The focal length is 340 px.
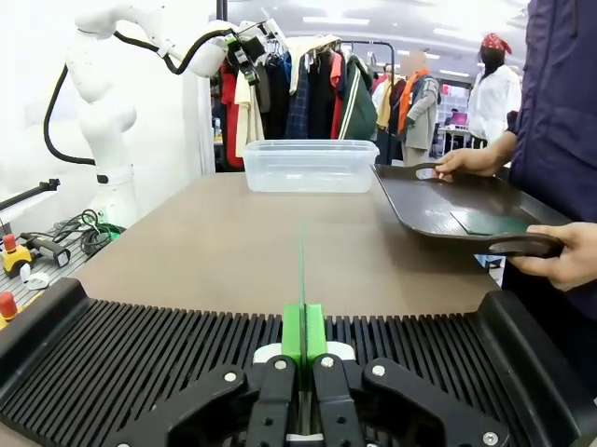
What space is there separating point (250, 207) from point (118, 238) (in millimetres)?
274

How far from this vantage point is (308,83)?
1.83 metres

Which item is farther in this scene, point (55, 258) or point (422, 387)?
point (55, 258)

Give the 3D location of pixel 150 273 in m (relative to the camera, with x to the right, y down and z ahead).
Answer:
(-0.201, 0.057, 0.422)

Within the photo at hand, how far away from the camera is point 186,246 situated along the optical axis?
1.655 ft

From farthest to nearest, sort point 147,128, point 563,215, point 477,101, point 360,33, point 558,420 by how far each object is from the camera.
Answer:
point 360,33, point 477,101, point 147,128, point 563,215, point 558,420

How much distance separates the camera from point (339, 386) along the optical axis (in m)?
0.10

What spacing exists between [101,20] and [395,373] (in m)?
1.05

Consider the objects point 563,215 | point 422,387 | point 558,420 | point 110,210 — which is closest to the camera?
point 422,387

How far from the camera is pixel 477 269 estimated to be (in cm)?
42.3

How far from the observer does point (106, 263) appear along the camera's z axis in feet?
1.47

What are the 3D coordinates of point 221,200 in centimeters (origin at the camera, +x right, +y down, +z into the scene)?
(-17.4, -6.8, 73.7)

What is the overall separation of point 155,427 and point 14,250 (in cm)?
91.3

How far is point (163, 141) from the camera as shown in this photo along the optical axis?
1.87 metres

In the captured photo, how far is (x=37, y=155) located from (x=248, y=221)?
2.17 m

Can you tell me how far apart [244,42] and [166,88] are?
129.6 cm

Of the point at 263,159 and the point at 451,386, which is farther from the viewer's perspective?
the point at 263,159

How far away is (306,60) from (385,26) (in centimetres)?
414.2

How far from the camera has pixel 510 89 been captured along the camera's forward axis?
183.4 cm

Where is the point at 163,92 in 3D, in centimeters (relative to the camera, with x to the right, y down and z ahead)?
(-80.7, -82.4, 177.3)

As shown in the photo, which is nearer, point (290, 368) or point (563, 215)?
point (290, 368)

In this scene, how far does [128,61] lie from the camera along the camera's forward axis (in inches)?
66.71

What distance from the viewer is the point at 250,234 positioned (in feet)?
1.80
